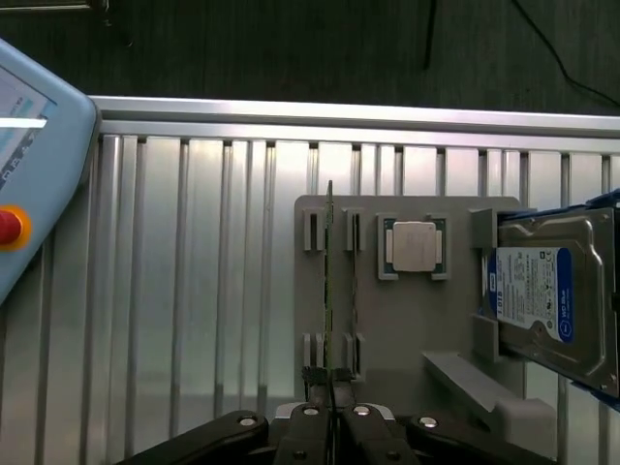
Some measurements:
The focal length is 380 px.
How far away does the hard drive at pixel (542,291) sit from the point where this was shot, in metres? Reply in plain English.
Relative to the camera, the hard drive at pixel (542,291) sits at a depth of 0.254 metres.
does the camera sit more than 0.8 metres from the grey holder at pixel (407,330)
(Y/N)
N
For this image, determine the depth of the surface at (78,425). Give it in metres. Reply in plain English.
The surface at (78,425) appears at a camera distance of 0.339 metres.
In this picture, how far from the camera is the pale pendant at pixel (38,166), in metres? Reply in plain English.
Seen from the camera, the pale pendant at pixel (38,166) lies at a depth of 0.309 metres.
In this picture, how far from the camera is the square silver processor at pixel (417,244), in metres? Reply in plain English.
The photo places the square silver processor at pixel (417,244) at a depth of 0.331 metres.
